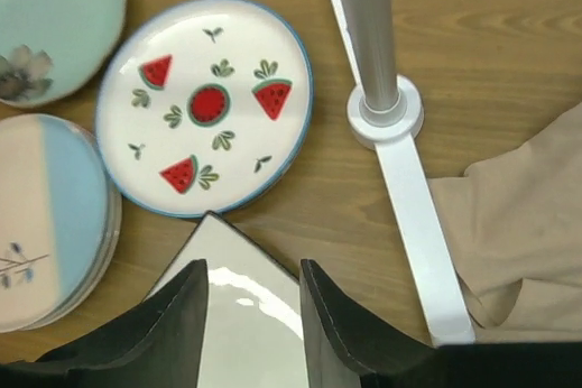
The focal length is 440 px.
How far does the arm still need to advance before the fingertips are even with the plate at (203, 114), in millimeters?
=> Around 240 millimeters.
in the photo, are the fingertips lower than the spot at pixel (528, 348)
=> No.
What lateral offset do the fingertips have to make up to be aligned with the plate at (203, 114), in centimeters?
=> Left 5.1 centimeters.
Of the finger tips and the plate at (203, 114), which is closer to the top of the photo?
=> The plate at (203, 114).
